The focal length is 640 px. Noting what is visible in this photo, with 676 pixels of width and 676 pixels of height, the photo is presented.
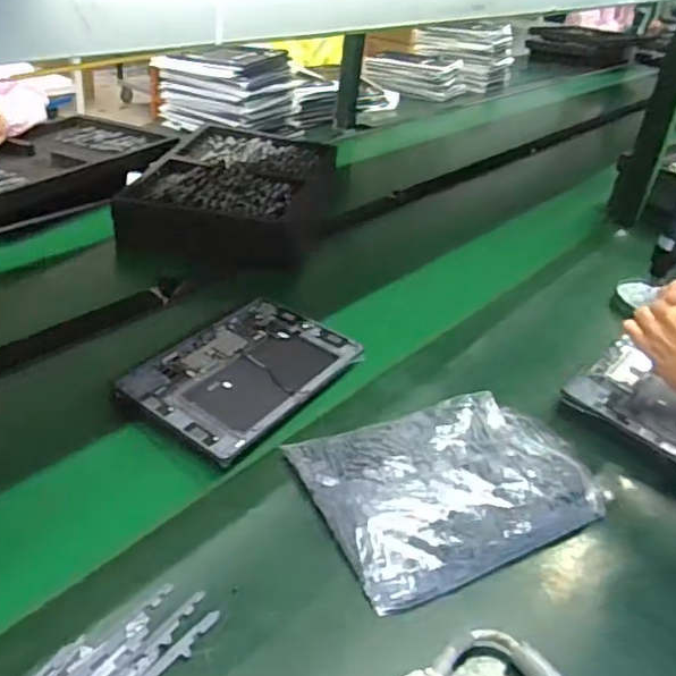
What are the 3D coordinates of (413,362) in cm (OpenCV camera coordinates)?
(8.9, 2.6, 79.5)

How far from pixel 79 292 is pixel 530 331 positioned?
0.74 m

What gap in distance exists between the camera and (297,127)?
1.46 meters

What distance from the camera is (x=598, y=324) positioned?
3.108 feet

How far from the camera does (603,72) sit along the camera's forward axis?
2180 mm

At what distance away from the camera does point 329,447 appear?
0.65 meters

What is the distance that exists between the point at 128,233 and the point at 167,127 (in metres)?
0.56

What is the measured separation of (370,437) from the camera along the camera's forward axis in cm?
65.6

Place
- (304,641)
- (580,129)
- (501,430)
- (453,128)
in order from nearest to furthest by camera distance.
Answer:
(304,641)
(501,430)
(580,129)
(453,128)

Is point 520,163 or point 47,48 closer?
point 47,48

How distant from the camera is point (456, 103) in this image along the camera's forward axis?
1.82 meters

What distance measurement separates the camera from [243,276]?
1.05m

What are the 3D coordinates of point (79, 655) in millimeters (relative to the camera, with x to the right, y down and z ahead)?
(-187, 226, 471)

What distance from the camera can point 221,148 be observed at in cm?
118.9

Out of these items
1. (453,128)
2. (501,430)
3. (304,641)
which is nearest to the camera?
(304,641)

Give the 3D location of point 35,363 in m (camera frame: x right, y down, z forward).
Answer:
(-0.353, 0.028, 0.729)

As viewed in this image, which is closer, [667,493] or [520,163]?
[667,493]

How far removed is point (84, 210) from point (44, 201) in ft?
0.22

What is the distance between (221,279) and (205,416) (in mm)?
418

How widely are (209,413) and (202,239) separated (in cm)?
42.6

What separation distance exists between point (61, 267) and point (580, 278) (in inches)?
33.00

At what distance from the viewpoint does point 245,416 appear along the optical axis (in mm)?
678

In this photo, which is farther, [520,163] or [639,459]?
[520,163]
